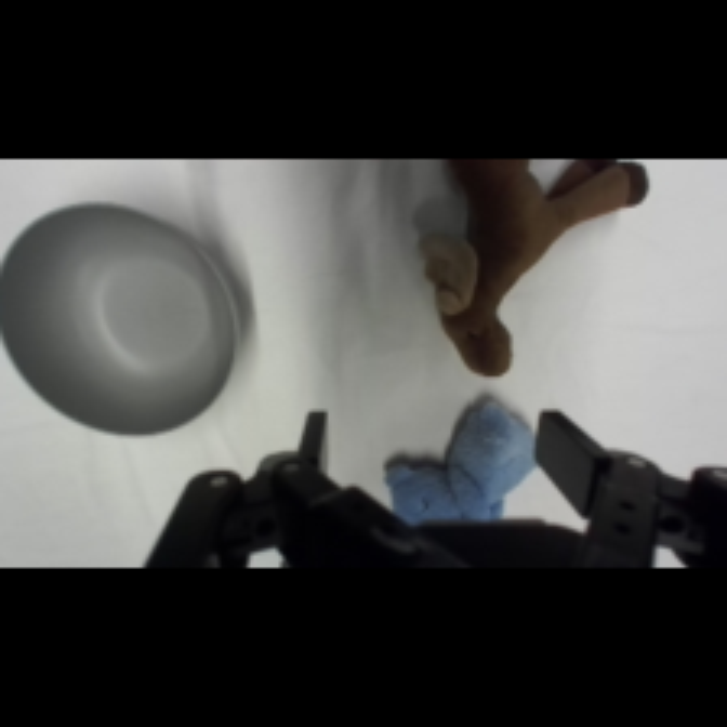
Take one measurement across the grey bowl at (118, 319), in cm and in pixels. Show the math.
True size ≈ 17.6 cm
Edges: (118, 209), (118, 433)
Size in pixels = 433 − 209 = 224 px
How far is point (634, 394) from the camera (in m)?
0.38
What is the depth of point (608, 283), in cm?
34.6
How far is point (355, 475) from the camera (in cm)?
39.8
